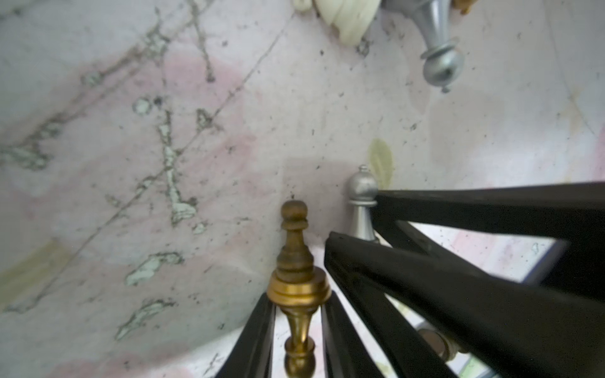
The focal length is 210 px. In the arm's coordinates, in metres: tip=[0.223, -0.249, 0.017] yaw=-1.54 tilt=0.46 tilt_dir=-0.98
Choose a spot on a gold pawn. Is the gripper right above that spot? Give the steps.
Gold pawn: at (299, 290)
Going straight down, the gripper lands at: (298, 304)
Error right in the picture ≈ -0.005 m
Error up in the picture ≈ 0.017 m
Picture right, in the arm's axes = (cos(yaw), sin(yaw)) = (cos(-1.54), sin(-1.54)) = (0.031, -1.000)
Picture up, in the arm's axes = (-sin(yaw), cos(yaw)) = (1.000, 0.031)
Move = error right · picture right + error up · picture up = -0.005 · (0.031, -1.000) + 0.017 · (1.000, 0.031) = (0.017, 0.006) m
New position = tip + move = (0.223, -0.249) + (0.017, 0.006) = (0.240, -0.243) m
Distance to move = √(0.017² + 0.006²) = 0.018 m
Lined up (within 0.02 m)? 0.018 < 0.02, so yes
